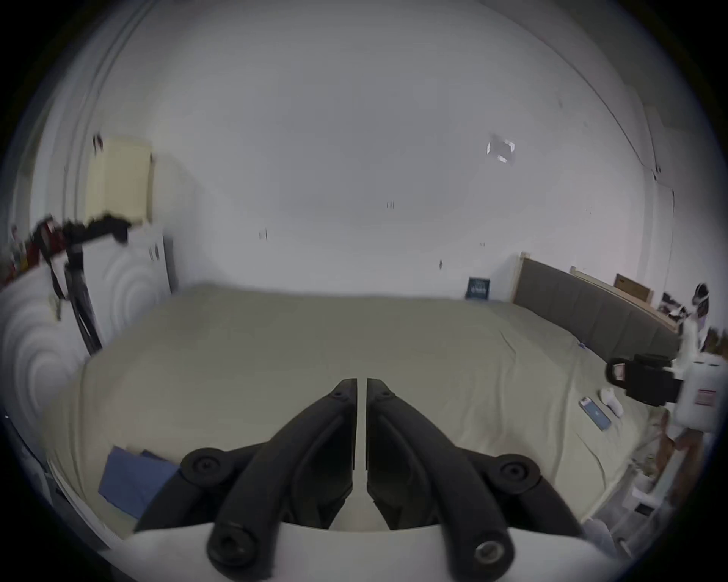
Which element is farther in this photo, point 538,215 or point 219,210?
point 538,215

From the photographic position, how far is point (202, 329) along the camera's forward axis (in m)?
0.581

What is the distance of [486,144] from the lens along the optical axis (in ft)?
3.114

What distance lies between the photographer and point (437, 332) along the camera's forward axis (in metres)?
0.805

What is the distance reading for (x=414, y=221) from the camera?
1.069m

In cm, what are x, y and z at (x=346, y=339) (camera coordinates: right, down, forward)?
(-5.9, 15.5, 69.0)

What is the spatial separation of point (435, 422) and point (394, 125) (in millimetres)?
1240

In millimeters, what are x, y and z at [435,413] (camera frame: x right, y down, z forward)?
(163, 279, 424)

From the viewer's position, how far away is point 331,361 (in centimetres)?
56.9

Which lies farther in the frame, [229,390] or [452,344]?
[452,344]

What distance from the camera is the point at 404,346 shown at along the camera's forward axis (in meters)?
0.689

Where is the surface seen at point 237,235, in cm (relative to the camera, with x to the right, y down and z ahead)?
(-65.7, -29.6, 96.9)

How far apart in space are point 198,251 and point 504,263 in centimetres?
186.6

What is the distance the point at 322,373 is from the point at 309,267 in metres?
0.670

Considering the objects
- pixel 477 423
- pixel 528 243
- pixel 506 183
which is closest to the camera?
pixel 477 423

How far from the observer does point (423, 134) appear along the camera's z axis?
0.912 metres

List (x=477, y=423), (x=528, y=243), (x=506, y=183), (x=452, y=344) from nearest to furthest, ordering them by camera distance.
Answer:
(x=477, y=423), (x=452, y=344), (x=506, y=183), (x=528, y=243)

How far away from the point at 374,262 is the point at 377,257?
0.105 ft

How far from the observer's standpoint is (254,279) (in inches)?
41.45

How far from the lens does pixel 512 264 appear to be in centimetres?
123.3

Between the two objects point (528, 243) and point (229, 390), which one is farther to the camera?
point (528, 243)

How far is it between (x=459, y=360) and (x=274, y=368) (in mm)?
559

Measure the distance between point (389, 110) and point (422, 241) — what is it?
2.436ft
